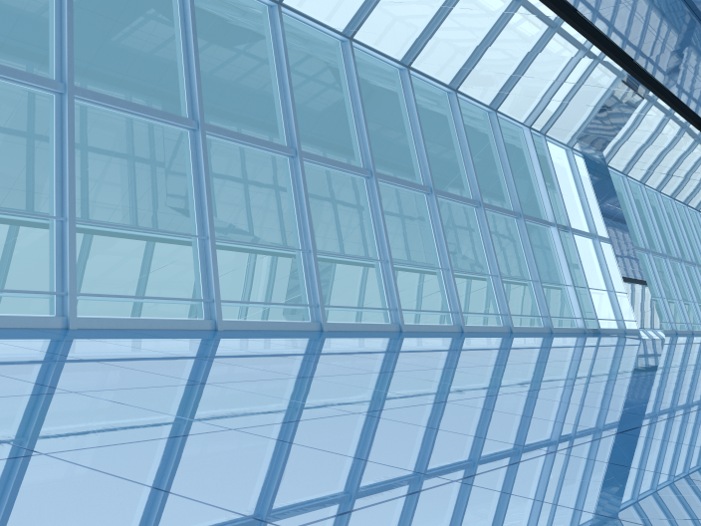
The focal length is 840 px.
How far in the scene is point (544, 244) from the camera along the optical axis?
38.4 meters

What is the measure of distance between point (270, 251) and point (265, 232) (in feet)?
3.50

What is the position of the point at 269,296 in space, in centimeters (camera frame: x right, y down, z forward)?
(-395, 150, 4348)

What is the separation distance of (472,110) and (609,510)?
1531 inches

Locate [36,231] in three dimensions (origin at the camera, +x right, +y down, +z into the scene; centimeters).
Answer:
(-1905, -177, 5266)

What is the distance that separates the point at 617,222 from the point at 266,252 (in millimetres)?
25217

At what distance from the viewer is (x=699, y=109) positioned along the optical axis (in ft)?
43.3

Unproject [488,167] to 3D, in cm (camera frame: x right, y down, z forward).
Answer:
(627, -418, 3916)

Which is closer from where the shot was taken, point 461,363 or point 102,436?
point 102,436

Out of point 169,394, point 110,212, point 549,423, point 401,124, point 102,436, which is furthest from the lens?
point 110,212

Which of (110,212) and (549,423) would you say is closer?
(549,423)

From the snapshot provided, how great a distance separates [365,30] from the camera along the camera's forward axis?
12.7m

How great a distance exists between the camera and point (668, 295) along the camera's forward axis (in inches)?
1848

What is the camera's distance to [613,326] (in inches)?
786

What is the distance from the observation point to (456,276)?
3715cm

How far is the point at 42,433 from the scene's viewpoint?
3.39 metres

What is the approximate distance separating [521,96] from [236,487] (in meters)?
13.8

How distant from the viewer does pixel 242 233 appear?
45.2m

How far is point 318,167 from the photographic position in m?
42.6

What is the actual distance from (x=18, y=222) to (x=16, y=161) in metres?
3.79

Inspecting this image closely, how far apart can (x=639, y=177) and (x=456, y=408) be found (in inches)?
924

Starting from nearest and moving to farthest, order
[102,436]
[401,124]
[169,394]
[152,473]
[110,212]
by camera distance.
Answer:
[152,473] < [102,436] < [169,394] < [401,124] < [110,212]

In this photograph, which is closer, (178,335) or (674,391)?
(674,391)
